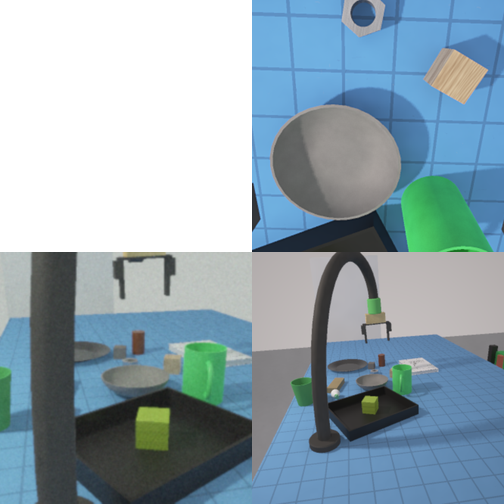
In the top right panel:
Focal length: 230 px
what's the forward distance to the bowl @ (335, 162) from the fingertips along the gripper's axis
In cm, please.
Around 17.7 cm forward.

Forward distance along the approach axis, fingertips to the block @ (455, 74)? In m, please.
Something like 0.152 m.

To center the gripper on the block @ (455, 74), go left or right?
Right for the block @ (455, 74).

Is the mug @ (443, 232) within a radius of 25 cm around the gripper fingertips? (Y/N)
Y

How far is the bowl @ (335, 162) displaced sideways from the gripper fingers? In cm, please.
Approximately 5.7 cm to the left.

